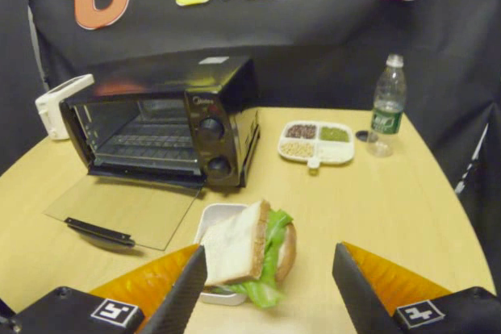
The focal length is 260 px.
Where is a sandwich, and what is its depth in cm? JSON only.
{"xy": [248, 242], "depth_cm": 22.1}
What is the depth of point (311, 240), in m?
0.337
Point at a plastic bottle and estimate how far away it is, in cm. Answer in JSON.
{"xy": [391, 87], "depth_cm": 42.0}
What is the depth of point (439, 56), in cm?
55.9
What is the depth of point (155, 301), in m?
0.082
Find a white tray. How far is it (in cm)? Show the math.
Position in the image: (330, 152)
Edge pixels: (279, 142), (353, 147)
Size in pixels = √((353 − 279)² + (147 − 142)²) = 74 px
Actual size ≈ 15.6 cm
Distance from the camera = focal length × actual size ÷ size in pixels = 260 × 15.6 ÷ 74 = 54.8 cm
